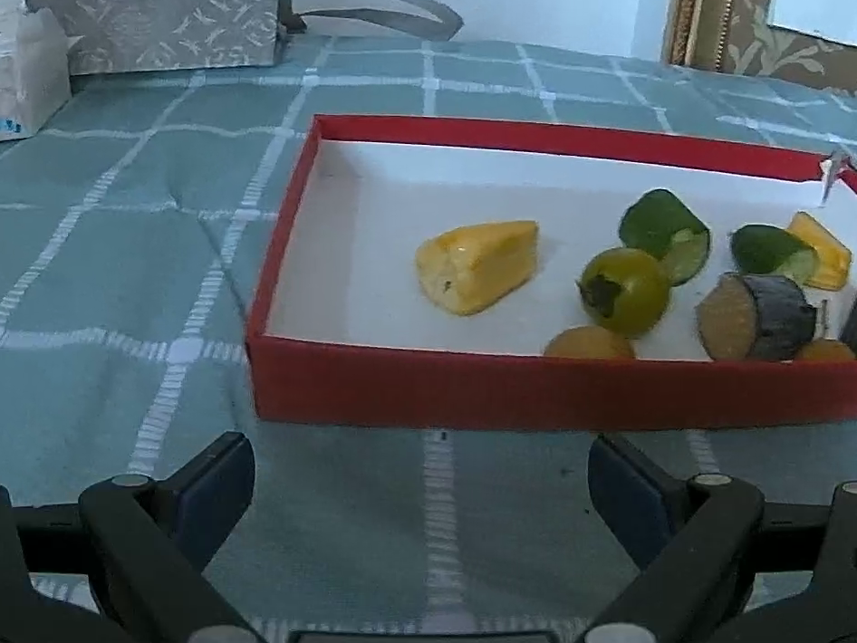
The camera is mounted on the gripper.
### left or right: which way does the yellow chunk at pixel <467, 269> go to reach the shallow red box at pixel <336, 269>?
left

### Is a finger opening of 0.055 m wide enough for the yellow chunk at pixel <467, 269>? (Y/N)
Y

